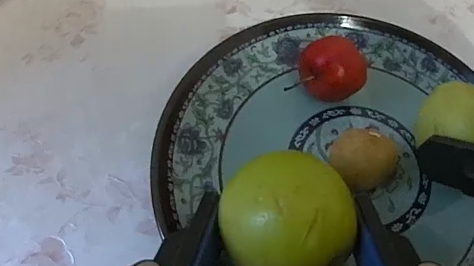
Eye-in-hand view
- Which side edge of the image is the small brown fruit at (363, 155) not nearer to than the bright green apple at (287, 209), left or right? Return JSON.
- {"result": "left"}
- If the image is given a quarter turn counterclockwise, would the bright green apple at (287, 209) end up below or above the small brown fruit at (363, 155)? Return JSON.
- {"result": "below"}
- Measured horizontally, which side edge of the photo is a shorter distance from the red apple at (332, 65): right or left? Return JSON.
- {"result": "right"}
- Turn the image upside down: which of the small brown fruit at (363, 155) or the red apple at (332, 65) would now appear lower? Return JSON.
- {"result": "the red apple"}
